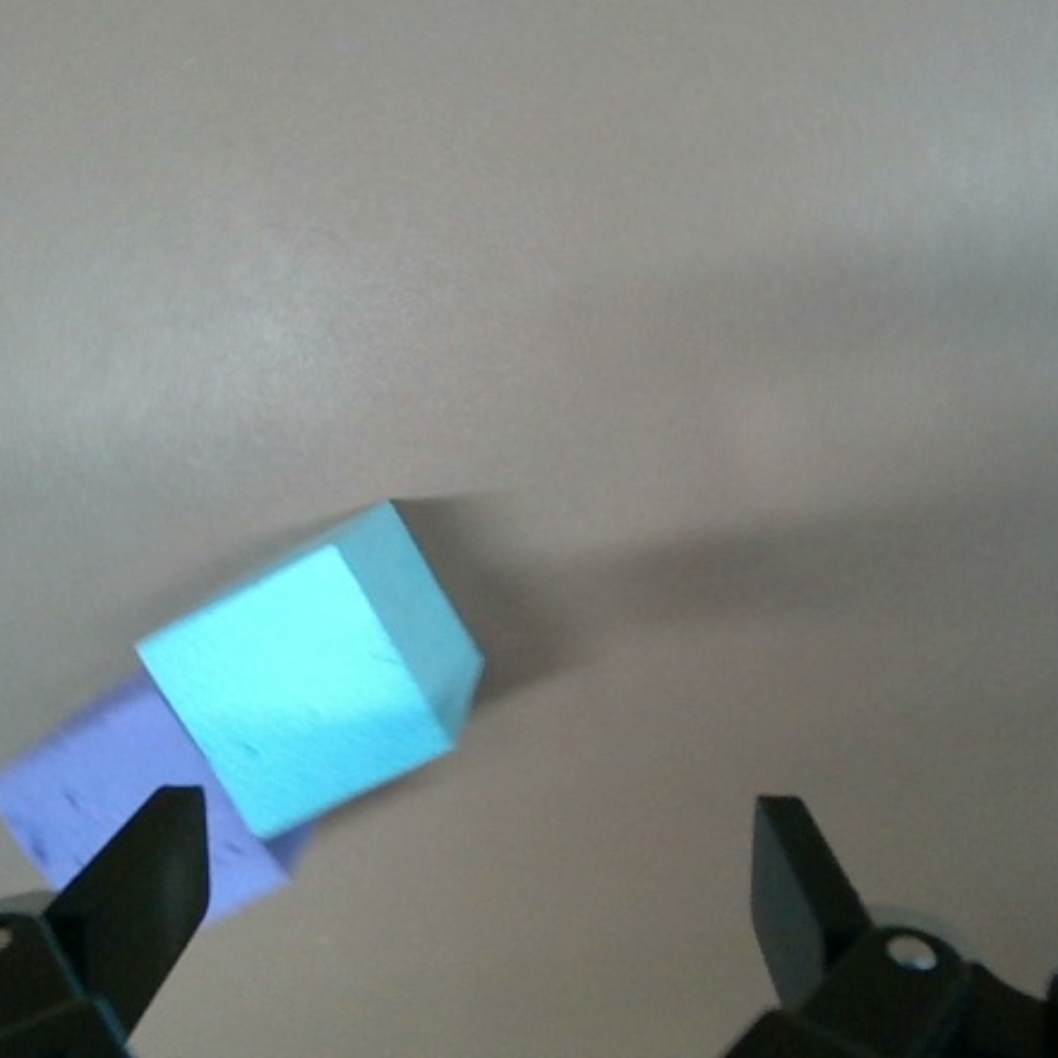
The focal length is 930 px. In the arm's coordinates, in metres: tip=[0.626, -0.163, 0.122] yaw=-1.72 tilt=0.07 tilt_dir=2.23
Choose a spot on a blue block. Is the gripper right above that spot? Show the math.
Blue block: at (322, 680)
Where the gripper would land: (526, 637)
Gap right in the picture ≈ -0.047 m
Gap up in the picture ≈ 0.007 m (measured in the arm's xy plane; from this camera angle, the point appears below the landing spot)
Picture right, in the arm's axes = (cos(yaw), sin(yaw)) = (cos(-1.72), sin(-1.72)) = (-0.149, -0.989)
Picture up, in the arm's axes = (-sin(yaw), cos(yaw)) = (0.989, -0.149)
Move = gap right · picture right + gap up · picture up = -0.047 · (-0.149, -0.989) + 0.007 · (0.989, -0.149) = (0.014, 0.045) m
Goal = tip + move = (0.626, -0.163) + (0.014, 0.045) = (0.640, -0.118) m
Length of the move = √(0.014² + 0.045²) = 0.047 m
Lined up (within 0.02 m)? 0.047 ≥ 0.02, so no
